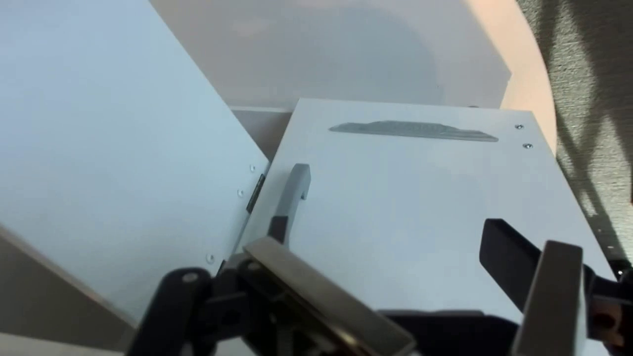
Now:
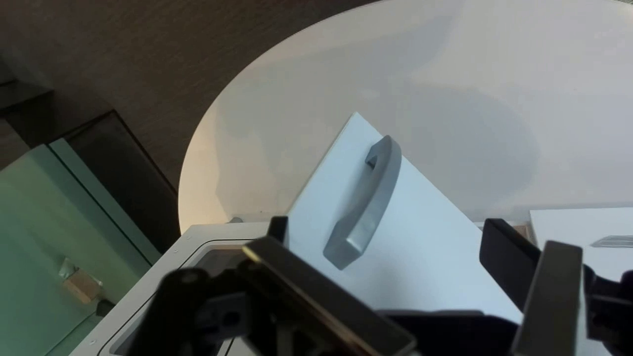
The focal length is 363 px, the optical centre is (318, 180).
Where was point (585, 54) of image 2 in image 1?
out of view
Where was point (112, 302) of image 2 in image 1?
out of view
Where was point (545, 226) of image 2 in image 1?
[304, 112]
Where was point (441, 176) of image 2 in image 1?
[235, 59]
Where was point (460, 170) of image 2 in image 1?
[253, 54]
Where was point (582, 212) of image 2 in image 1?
[342, 104]
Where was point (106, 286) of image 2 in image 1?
out of view
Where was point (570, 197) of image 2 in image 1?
[350, 95]
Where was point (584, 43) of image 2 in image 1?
out of view
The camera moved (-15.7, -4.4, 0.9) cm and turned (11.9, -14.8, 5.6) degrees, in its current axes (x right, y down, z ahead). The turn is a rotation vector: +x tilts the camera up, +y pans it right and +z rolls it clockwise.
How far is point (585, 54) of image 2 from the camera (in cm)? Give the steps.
Match in image 1: out of view, so can't triangulate
Depth ≈ 37.4 cm
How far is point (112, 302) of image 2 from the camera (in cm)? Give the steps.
Match in image 1: out of view, so can't triangulate
Depth ≈ 175.3 cm
